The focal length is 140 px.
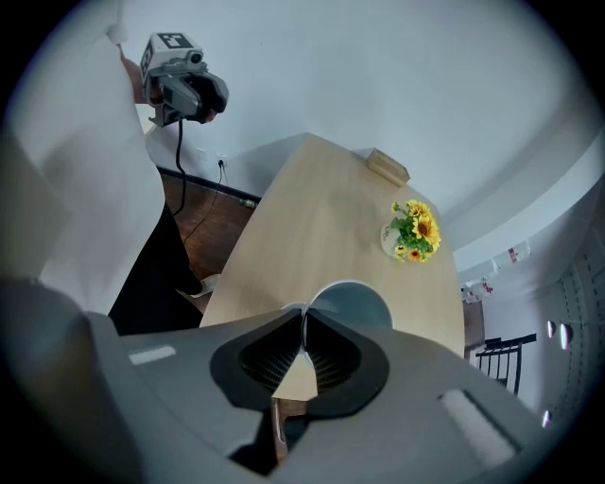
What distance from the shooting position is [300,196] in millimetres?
422

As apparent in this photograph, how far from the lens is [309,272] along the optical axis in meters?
0.322

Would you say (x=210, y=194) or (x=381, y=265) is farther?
(x=210, y=194)

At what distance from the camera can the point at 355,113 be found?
1.748 feet

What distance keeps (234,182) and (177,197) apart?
0.639 metres

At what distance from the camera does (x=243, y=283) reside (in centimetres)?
27.0

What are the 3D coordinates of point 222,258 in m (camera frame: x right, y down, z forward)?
(-0.621, 0.137, 0.999)

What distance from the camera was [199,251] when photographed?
3.167ft

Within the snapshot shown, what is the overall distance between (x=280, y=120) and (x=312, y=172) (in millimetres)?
456

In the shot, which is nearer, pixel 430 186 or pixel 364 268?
pixel 364 268

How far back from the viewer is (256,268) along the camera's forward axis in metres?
0.291

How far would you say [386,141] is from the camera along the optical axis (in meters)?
0.600

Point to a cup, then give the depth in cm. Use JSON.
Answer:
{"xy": [359, 301], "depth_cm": 11.8}

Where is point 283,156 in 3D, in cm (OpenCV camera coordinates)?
(-13.4, -53.8, 82.9)

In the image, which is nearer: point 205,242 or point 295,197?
point 295,197

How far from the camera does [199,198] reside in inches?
44.97

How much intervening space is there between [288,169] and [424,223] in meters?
0.451

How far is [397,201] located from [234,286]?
725 millimetres

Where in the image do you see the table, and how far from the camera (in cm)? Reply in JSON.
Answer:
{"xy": [311, 218], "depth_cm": 39.4}
